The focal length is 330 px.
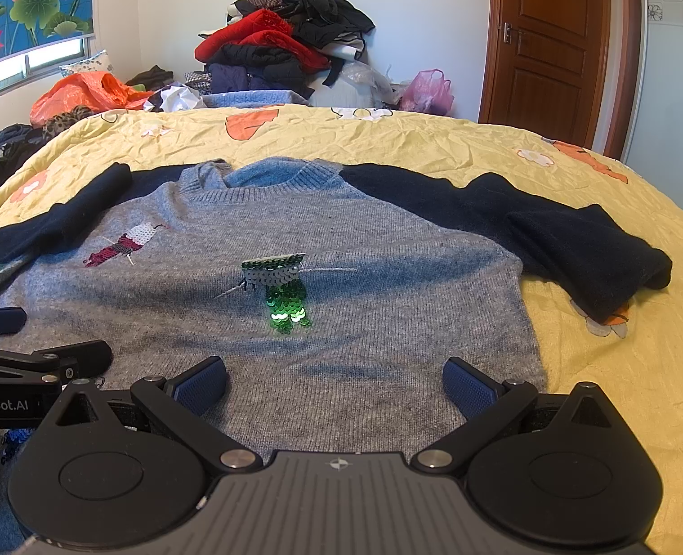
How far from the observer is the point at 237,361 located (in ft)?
0.487

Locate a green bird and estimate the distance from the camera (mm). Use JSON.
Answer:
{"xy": [280, 291], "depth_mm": 174}

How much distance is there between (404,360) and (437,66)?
2242mm

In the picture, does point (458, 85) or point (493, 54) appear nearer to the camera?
point (493, 54)

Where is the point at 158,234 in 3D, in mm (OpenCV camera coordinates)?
(-141, -33, 232)

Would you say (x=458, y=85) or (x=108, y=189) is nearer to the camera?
(x=108, y=189)

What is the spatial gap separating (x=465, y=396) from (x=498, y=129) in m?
0.559

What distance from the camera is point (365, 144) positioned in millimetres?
412

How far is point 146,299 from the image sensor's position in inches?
6.70

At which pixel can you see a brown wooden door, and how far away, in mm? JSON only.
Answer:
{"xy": [553, 53], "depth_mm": 1482}

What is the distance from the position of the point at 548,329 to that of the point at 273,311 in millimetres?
155

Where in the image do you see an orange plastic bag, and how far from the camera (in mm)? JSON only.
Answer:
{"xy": [81, 93], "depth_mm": 633}

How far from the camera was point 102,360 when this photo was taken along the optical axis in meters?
0.136

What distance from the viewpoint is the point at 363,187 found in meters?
0.290

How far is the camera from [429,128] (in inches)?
18.62

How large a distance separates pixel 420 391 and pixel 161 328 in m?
0.135

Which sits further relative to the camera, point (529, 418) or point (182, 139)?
point (182, 139)

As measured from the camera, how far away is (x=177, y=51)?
1956 mm

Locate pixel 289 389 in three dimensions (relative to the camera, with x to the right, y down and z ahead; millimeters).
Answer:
(-22, 48, 137)

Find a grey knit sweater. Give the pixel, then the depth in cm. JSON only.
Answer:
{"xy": [364, 349], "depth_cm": 15.4}

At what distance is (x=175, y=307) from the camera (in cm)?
16.9
